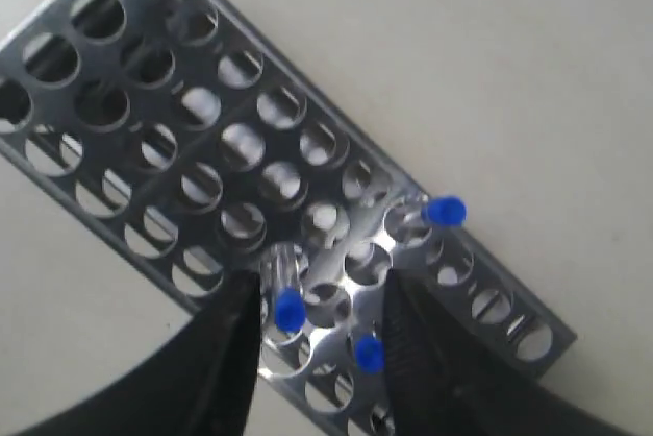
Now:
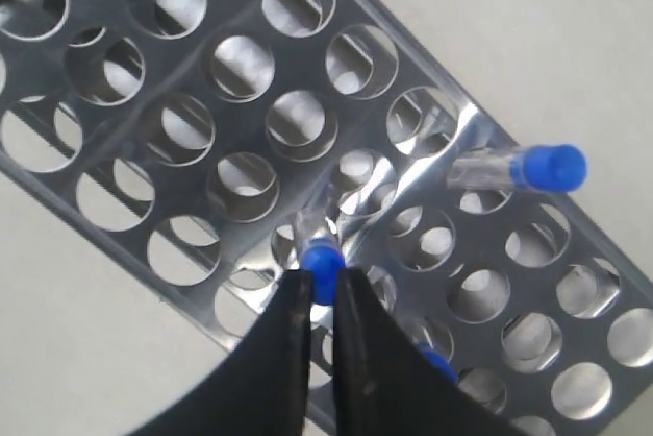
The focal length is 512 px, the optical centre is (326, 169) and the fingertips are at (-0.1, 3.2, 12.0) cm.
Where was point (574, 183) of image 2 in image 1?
[458, 221]
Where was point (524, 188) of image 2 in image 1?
[430, 225]
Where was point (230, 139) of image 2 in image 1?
[233, 194]
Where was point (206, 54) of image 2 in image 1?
[216, 137]
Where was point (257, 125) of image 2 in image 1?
[252, 186]
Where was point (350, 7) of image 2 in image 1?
[317, 110]
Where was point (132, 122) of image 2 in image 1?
[166, 183]
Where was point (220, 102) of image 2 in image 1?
[226, 170]
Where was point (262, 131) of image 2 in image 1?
[255, 190]
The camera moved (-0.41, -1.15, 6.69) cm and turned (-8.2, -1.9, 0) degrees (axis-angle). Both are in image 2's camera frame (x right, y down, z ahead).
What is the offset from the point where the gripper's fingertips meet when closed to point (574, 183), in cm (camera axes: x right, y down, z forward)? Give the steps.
Same point in image 1: (458, 221)
Lens distortion: small
With the camera's turn undone = (458, 221) rotated by (8.2, 1.9, 0) degrees = (476, 148)
Parallax in x = 476 - 574 = -98 px
Pixels from centre = 476 - 326 = 150 px
Depth = (focal length * move right - pixels from centre * move ahead) / parallax = (512 * (-0.41) - 150 * 6.69) / (-98) = (-209.92 - 1003.5) / (-98) = -1213.42 / (-98) = 12.4 cm
Right of the camera = (x - centre x) * depth / focal length = (574 - 326) * 12.4 / 512 = 6.0 cm
Down from the camera = (y - centre y) * depth / focal length = (183 - 169) * 12.4 / 512 = 0.3 cm
From the fingertips = (right, down, depth) - fingertips = (6.0, 0.3, 12.4) - (-0.1, 3.2, 12.0) = (6.1, -2.9, 0.4) cm
If I closed now, would that point be between the fingertips? no
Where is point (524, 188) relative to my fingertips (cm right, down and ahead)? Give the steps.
Same point in image 1: (430, 225)
Lens distortion: small
With the camera's turn undone = (430, 225) rotated by (8.2, 1.9, 0) degrees = (447, 152)
Parallax in x = 447 - 524 = -77 px
Pixels from centre = 447 - 326 = 121 px
Depth = (focal length * move right - pixels from centre * move ahead) / parallax = (512 * (-0.41) - 121 * 6.69) / (-77) = (-209.92 - 809.49) / (-77) = -1019.41 / (-77) = 13.2 cm
Right of the camera = (x - centre x) * depth / focal length = (524 - 326) * 13.2 / 512 = 5.1 cm
Down from the camera = (y - centre y) * depth / focal length = (188 - 169) * 13.2 / 512 = 0.5 cm
From the fingertips = (right, down, depth) - fingertips = (5.1, 0.5, 13.2) - (-0.1, 3.2, 12.0) = (5.2, -2.7, 1.2) cm
If I closed now, would that point be between the fingertips? no
